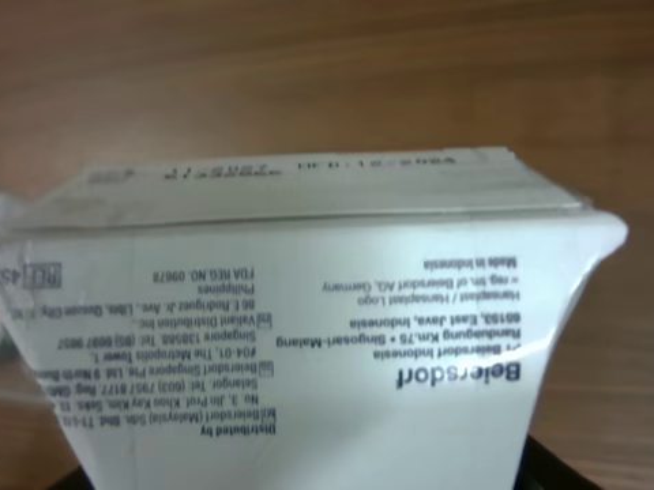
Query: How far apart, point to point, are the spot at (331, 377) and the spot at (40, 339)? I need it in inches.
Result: 1.6 inches
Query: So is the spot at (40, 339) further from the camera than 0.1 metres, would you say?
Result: no
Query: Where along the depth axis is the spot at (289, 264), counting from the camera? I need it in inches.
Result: 2.3 inches
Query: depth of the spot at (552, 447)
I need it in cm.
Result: 29.4 centimetres
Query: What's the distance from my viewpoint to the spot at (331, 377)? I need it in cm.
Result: 6.1 centimetres
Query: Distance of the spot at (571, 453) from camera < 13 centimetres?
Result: no
